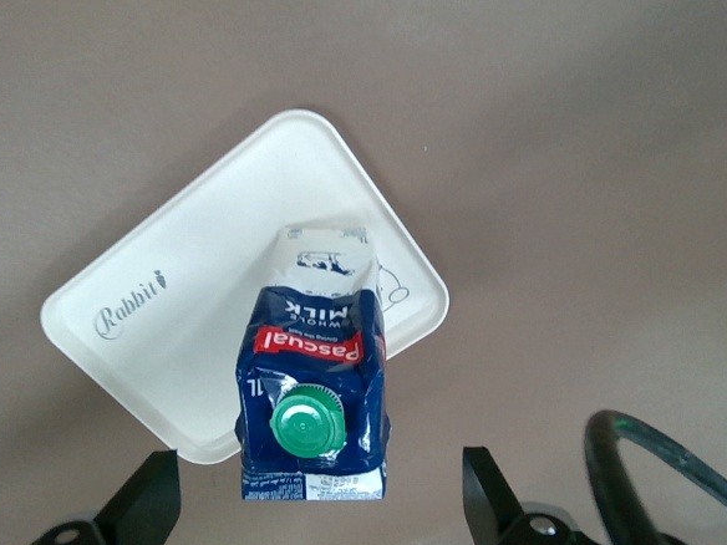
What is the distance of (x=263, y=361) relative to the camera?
221mm

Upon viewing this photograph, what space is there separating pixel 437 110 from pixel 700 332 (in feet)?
1.064

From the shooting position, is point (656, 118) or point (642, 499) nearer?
point (656, 118)

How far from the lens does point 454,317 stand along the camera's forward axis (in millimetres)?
432

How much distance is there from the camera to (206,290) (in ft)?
1.328

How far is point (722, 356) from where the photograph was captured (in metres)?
0.461

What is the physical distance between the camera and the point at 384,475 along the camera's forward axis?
9.19 inches

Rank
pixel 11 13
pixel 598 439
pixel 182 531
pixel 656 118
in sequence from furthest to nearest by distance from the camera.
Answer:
pixel 182 531 > pixel 656 118 > pixel 11 13 > pixel 598 439

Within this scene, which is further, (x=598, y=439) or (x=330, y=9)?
(x=330, y=9)

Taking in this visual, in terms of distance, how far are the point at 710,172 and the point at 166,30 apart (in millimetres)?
431

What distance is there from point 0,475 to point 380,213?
46.2cm

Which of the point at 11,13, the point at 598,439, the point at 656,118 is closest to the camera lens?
the point at 598,439

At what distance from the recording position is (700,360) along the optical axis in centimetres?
46.1

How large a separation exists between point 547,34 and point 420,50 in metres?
0.092

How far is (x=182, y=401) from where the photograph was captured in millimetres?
444

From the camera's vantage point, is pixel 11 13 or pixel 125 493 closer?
pixel 125 493

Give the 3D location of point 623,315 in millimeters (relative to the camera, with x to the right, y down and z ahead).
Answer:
(235, 39, 439)

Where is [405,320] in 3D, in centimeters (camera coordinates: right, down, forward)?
(3.6, 4.2, 42.3)

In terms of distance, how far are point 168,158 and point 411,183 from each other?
0.189 meters

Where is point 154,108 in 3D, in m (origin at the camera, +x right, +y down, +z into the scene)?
(-0.155, -0.121, 0.353)

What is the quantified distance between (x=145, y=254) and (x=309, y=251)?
0.506 ft

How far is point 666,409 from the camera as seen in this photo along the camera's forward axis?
482 mm

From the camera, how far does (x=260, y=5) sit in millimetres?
333
